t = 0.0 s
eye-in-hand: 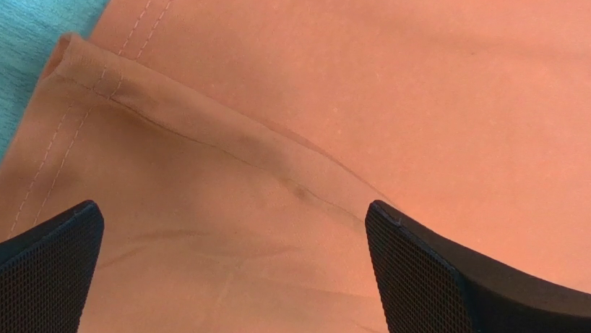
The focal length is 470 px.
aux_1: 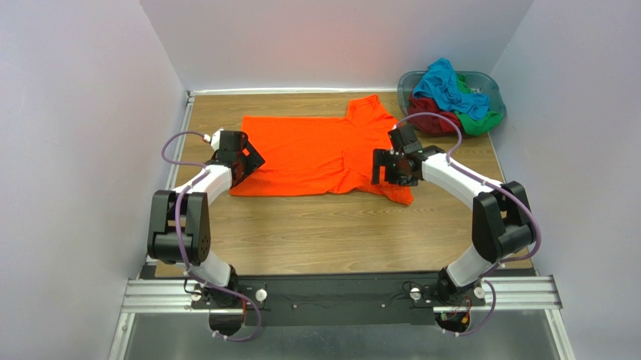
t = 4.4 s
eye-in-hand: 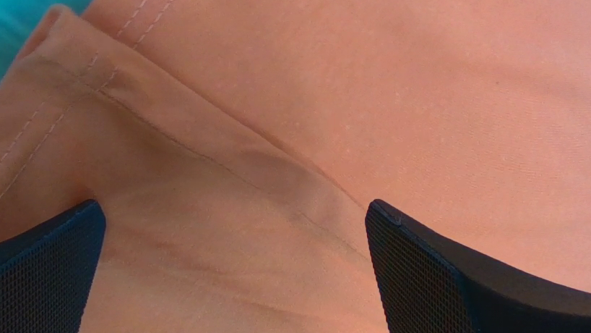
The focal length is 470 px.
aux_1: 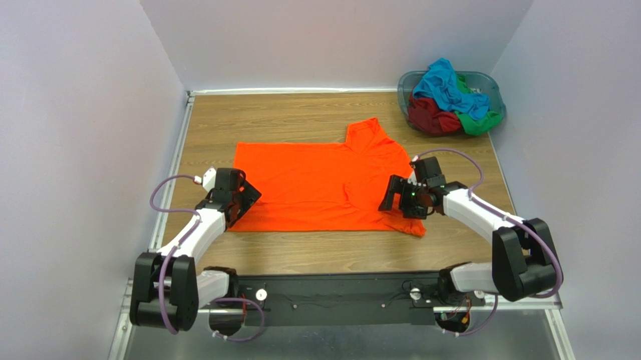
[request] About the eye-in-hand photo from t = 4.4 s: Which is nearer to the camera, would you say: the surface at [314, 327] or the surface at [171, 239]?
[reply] the surface at [171, 239]
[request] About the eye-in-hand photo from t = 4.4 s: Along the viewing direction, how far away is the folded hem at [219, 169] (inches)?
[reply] 6.2 inches
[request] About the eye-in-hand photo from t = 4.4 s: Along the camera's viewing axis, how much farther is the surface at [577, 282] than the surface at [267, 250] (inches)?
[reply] 3.9 inches
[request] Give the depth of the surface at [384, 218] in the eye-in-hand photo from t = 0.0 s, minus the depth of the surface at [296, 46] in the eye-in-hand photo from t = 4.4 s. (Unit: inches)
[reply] -1.0 inches
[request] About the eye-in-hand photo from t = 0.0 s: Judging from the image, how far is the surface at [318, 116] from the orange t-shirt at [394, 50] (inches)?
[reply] 1.7 inches
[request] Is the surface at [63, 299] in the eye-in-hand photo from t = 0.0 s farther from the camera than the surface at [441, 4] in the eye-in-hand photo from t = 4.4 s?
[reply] no
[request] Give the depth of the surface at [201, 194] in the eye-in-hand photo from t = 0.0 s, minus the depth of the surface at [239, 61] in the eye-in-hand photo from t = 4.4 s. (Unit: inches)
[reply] 1.2 inches
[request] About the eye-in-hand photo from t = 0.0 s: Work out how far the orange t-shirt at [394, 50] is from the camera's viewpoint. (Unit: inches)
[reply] 8.0 inches
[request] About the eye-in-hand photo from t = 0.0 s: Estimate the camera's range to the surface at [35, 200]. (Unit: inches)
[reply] 6.2 inches
